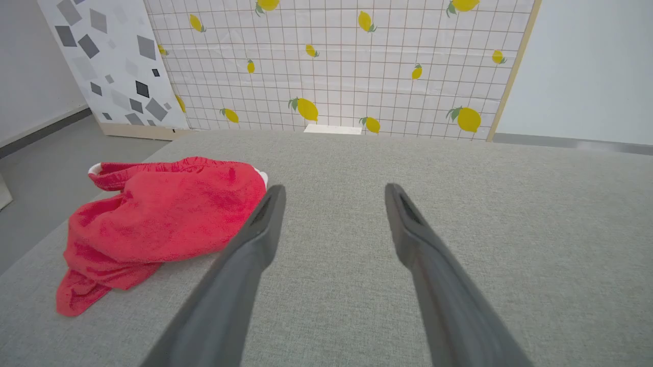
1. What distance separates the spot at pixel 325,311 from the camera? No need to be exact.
8 in
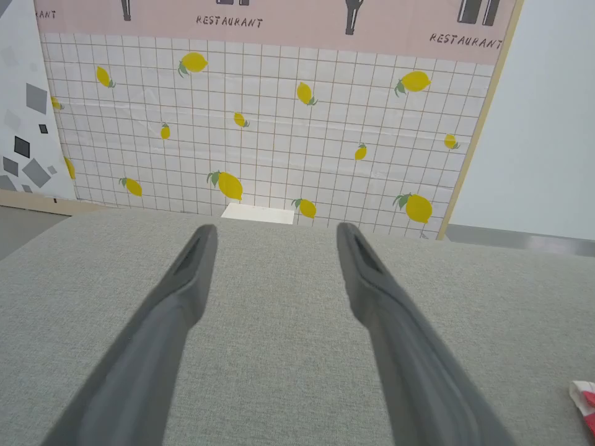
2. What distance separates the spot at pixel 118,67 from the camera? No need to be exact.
29 in
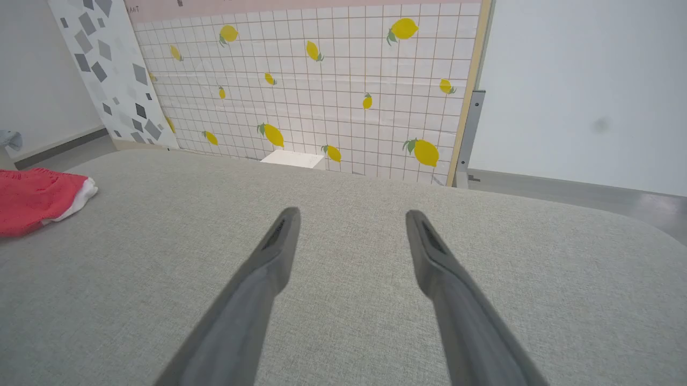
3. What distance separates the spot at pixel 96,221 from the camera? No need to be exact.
14 in
